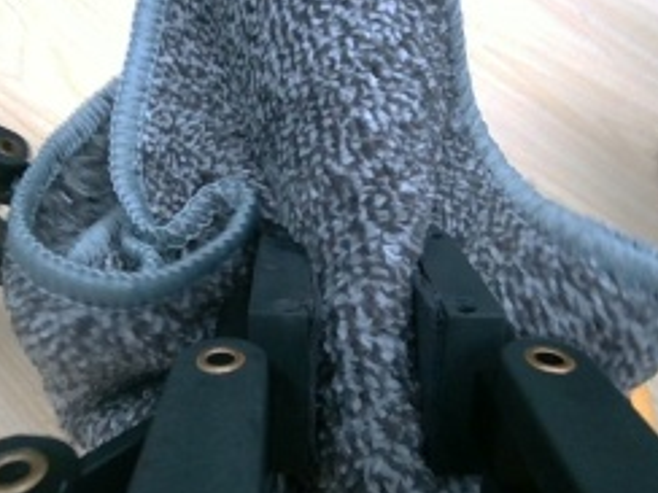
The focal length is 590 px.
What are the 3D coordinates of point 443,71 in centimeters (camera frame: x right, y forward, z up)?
(1.8, 9.4, 2.8)

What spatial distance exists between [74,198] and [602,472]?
0.277 ft

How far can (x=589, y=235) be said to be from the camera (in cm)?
9.5

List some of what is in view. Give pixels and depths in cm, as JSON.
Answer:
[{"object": "grey cloth", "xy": [335, 79], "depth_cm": 8.6}]

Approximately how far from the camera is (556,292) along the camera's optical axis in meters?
0.095

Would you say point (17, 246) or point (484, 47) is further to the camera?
point (484, 47)

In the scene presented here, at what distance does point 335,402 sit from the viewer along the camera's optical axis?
7.7 cm

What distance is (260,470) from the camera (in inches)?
2.10

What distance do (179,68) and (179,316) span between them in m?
0.041

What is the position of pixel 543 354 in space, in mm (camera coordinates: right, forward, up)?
(26, 72, -13)

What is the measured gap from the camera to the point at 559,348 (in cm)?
7.2

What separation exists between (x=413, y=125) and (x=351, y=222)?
0.018m

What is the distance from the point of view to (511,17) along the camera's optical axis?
340 millimetres

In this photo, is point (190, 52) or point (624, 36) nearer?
point (190, 52)

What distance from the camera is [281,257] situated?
8.4 cm

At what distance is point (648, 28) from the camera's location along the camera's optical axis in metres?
0.356

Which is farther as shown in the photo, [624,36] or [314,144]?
[624,36]
